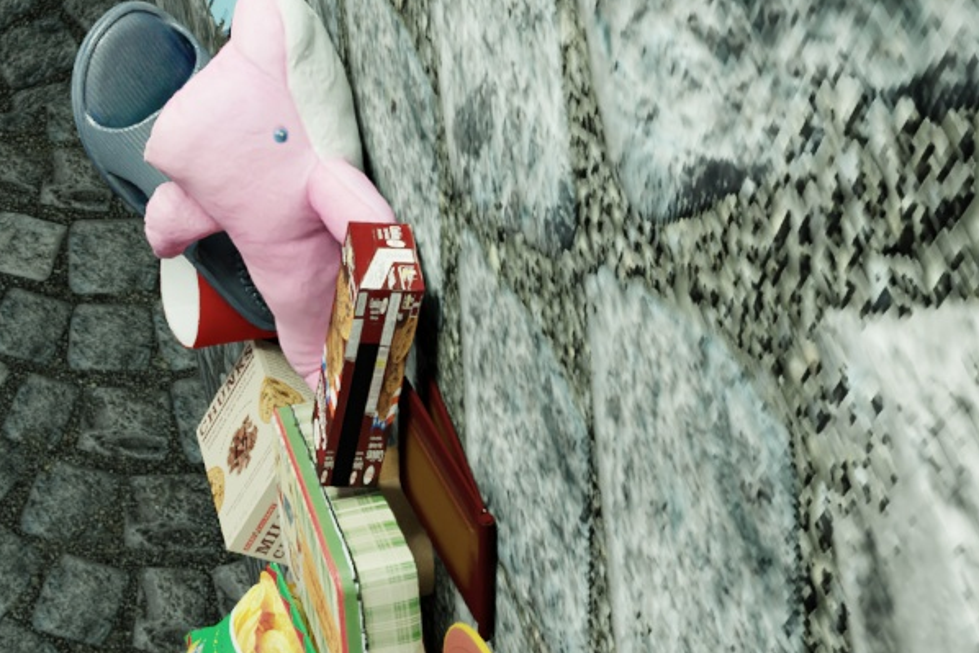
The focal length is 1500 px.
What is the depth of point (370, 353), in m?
0.762
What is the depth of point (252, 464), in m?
1.093
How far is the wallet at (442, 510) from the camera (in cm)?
76.6
